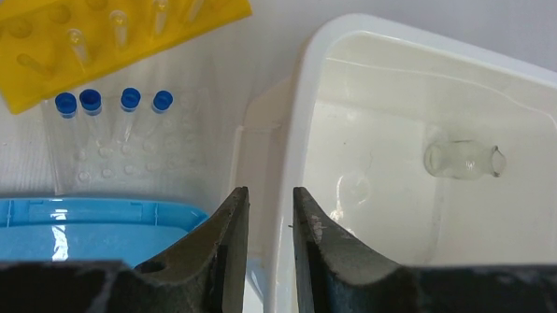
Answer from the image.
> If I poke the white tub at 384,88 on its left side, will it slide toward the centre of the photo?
no
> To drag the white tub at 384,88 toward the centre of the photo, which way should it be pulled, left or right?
left
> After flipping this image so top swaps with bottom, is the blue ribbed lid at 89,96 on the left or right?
left
